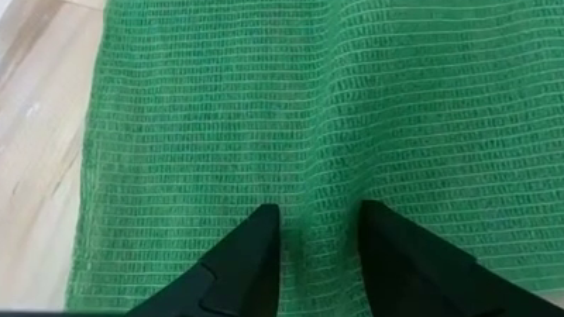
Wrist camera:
So how far away from us is the point at column 405, row 171 in this picture?

4.3 inches

Can you measure the point at column 3, row 165 to the point at column 120, row 223?

1.4 inches

Say the depth of the point at column 3, row 165.

4.6 inches

What's the distance between the point at column 303, row 47 and the point at column 405, row 171?

1.6 inches

From the camera, how far is the point at column 364, row 93?

4.2 inches

Tell me how far it is between the point at column 55, row 148 and the point at column 546, row 16.

5.1 inches

From the camera, how far is the point at column 120, row 223?

4.3 inches

How far off is the point at column 55, row 148 from whoever took this picture?

4.6 inches

